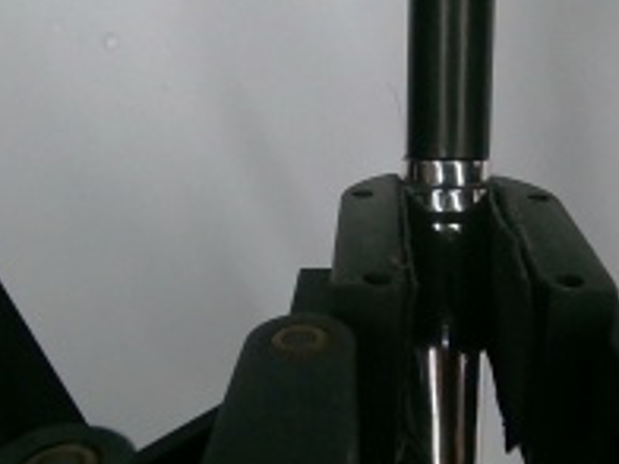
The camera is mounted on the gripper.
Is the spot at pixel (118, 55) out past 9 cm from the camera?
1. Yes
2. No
1
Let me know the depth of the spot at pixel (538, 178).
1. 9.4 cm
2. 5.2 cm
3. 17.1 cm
3
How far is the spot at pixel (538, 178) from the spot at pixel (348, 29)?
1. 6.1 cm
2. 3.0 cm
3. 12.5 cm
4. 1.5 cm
1
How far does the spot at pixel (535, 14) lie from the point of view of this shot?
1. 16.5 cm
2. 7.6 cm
1
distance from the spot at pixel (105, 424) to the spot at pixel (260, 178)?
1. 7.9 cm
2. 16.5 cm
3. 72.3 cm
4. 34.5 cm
1
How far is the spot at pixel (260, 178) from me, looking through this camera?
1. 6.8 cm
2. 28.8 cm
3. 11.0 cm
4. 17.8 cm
4
